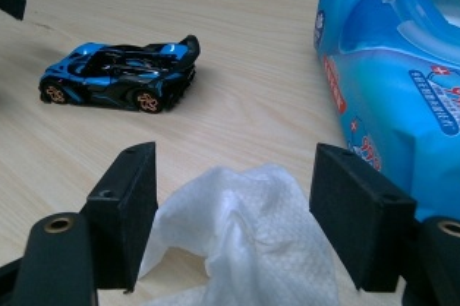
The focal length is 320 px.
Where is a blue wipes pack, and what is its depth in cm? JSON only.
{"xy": [413, 43], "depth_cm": 15.3}
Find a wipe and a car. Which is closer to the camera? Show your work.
Wipe: at (235, 218), depth ≈ 14.5 cm
Car: at (122, 76), depth ≈ 24.3 cm
Compare the depths: 14.5 < 24.3
Closer to the camera: wipe
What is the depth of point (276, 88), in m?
0.253
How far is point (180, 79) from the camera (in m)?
0.245
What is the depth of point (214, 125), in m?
0.229
